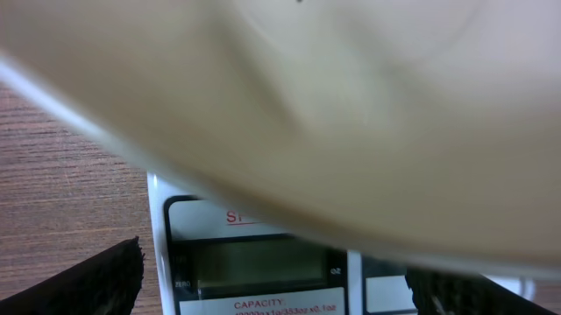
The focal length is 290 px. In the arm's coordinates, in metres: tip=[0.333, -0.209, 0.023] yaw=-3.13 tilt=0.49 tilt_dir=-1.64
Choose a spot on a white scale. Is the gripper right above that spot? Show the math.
White scale: pixel (240, 269)
Spot straight below the gripper: (277, 247)
Gap right in the image ≈ -0.014 m
Gap up in the image ≈ -0.010 m
Image right, in the arm's axes = (cos(yaw), sin(yaw)) = (cos(-3.13), sin(-3.13)) = (-1.000, -0.012)
Image up, in the arm's axes = (-sin(yaw), cos(yaw)) = (0.012, -1.000)
Move = gap right × image right + gap up × image up = -0.014 × (-1.000, -0.012) + (-0.010) × (0.012, -1.000) = (0.014, 0.010) m
Target = tip + move = (0.333, -0.209) + (0.014, 0.010) = (0.347, -0.199) m
Distance to move = √(0.014² + 0.010²) = 0.017 m
Lined up (within 0.02 m)? 0.017 < 0.02, so yes
